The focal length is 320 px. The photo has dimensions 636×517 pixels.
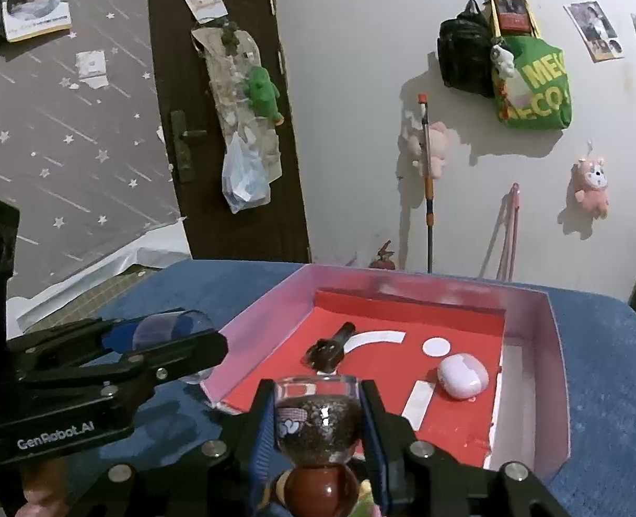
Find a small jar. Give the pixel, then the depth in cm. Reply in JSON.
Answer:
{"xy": [318, 424], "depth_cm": 8.7}

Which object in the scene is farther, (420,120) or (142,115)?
(420,120)

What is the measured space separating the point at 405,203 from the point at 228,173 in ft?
2.70

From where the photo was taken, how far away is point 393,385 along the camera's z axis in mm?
299

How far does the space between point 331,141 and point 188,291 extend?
119.7cm

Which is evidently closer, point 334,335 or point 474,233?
point 334,335

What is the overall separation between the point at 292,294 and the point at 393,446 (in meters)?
0.35

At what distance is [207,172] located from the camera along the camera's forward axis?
1.12m

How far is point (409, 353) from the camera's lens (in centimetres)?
34.1

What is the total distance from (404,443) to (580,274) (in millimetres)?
1619

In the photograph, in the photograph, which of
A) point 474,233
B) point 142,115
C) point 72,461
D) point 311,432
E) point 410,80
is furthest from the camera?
point 474,233

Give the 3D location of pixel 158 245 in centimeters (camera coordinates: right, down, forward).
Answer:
(-47.7, -5.1, 87.8)

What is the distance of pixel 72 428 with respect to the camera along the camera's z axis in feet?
0.24

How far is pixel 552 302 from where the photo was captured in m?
0.39

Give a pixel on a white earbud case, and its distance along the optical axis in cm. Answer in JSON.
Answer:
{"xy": [463, 374], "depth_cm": 26.5}

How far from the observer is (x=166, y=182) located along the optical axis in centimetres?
89.7

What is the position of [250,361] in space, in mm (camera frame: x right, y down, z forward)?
(-77, 115, 341)

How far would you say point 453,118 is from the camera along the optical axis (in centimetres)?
121.5

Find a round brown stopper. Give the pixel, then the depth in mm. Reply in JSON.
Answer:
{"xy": [321, 495], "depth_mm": 73}

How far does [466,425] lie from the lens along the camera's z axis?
0.762ft
